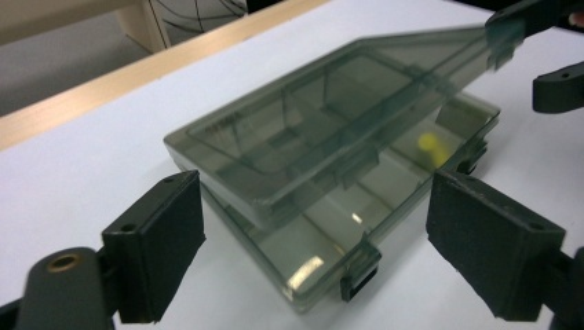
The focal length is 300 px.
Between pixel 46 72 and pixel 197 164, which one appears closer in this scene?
pixel 197 164

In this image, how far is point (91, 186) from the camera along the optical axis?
235 mm

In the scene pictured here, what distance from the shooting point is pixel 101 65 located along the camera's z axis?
5.556 ft

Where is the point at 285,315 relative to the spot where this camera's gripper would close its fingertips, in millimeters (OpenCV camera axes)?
(-13, 78, 56)

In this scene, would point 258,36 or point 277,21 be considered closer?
point 258,36

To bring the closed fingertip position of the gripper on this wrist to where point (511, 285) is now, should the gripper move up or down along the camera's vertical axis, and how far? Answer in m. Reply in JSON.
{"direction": "down", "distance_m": 0.020}

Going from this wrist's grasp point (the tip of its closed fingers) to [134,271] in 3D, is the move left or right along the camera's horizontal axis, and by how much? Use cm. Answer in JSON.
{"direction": "left", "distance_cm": 4.5}

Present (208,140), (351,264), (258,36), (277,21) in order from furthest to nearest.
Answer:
(277,21)
(258,36)
(208,140)
(351,264)

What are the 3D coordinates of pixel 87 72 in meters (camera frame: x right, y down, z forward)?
(-1.138, -0.521, 1.652)

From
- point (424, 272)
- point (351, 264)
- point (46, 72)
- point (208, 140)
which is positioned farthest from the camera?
point (46, 72)

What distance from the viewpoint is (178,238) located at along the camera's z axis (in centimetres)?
8.1

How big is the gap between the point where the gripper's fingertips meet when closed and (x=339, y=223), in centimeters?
9.9

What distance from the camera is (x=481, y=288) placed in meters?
0.077

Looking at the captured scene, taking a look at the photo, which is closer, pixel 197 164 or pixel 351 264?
pixel 351 264

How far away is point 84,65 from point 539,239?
7.007 feet

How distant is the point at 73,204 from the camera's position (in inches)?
8.82

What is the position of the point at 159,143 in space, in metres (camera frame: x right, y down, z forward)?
(-0.118, -0.019, 0.264)

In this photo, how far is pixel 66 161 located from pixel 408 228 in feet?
0.918

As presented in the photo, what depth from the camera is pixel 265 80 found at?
1.064 ft

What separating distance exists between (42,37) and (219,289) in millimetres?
2526

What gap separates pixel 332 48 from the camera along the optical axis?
0.364 m

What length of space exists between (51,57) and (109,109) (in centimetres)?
202.0

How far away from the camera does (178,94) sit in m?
0.312

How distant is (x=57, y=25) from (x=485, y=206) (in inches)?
67.64

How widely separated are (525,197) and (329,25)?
1.016 feet

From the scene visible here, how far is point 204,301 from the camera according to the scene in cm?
17.6

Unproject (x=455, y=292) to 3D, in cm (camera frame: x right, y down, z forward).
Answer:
(9.6, 7.5, 17.5)
